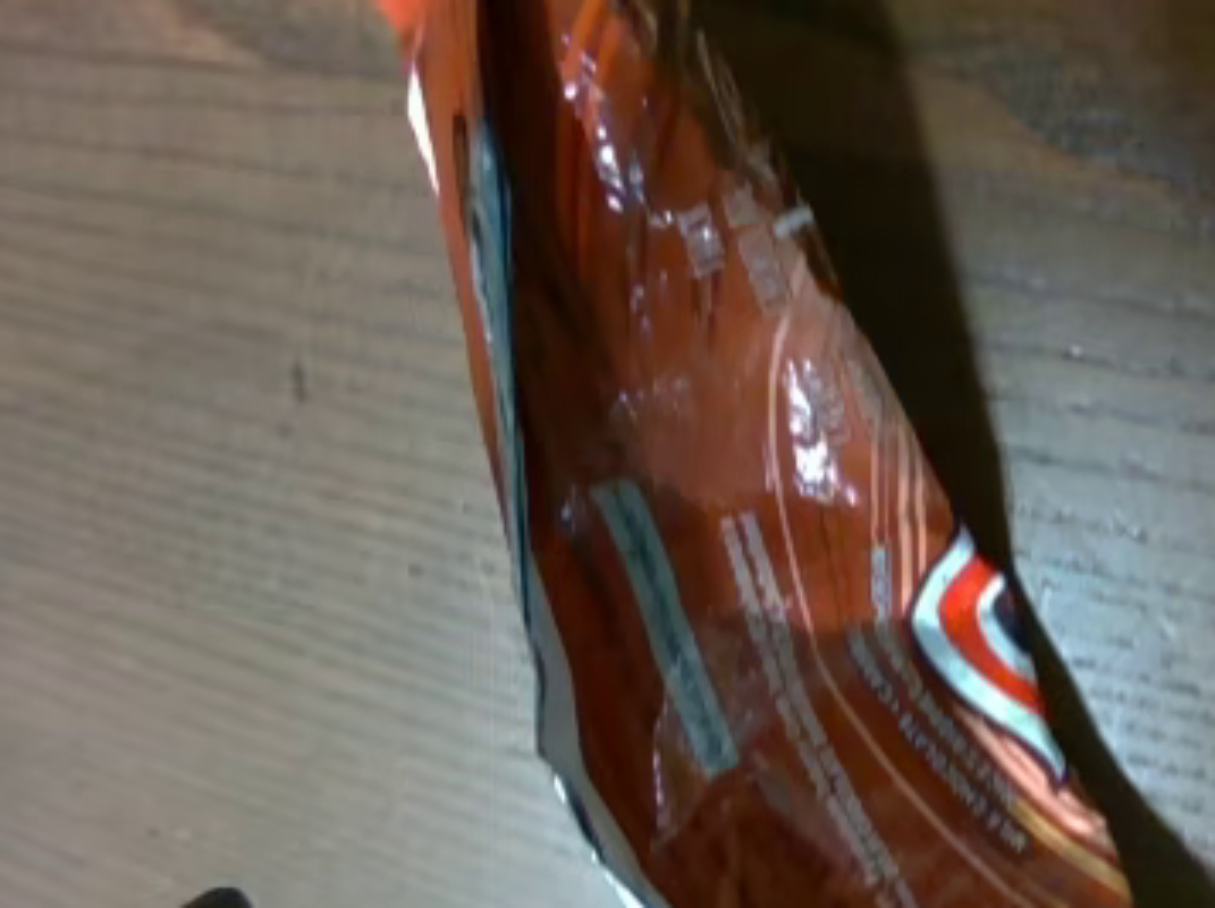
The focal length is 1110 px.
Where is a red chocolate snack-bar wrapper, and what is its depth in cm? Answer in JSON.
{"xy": [845, 824], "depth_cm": 11.2}
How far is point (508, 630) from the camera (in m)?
0.142
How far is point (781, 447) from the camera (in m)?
0.109
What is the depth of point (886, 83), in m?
0.101
